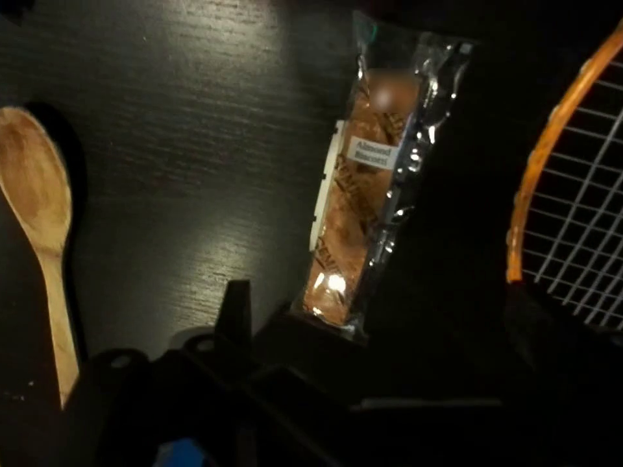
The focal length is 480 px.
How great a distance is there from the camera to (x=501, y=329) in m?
0.260

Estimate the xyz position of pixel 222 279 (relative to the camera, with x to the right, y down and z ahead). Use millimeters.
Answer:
(-52, 27, 278)

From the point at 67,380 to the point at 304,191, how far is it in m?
0.235

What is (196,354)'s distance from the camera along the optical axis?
0.111 meters

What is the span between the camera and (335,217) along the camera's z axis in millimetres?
225

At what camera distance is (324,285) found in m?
0.244

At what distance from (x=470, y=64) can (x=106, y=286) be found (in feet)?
0.794

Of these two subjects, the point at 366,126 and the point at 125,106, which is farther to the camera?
the point at 125,106

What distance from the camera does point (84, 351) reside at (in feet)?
1.085

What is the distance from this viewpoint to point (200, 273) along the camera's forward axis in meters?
0.279

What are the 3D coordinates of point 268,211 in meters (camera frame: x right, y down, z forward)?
(-0.023, -0.011, 0.251)

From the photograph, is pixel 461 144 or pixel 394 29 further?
pixel 461 144

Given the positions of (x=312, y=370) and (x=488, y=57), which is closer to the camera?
(x=488, y=57)

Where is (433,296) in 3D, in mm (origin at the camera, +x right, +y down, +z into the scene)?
(65, 34, 258)

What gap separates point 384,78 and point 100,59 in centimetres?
13.7

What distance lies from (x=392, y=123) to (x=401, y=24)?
0.041m

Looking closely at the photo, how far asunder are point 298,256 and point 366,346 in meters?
0.070

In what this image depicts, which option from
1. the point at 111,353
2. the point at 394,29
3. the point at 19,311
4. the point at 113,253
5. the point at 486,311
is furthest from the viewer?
the point at 19,311

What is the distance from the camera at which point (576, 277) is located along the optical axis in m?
0.233

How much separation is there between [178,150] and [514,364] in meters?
0.216

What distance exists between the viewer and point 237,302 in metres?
0.138

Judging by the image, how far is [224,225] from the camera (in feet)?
0.854

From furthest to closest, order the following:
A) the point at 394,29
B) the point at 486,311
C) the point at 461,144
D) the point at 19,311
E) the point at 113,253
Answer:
the point at 19,311 > the point at 113,253 > the point at 486,311 > the point at 461,144 > the point at 394,29
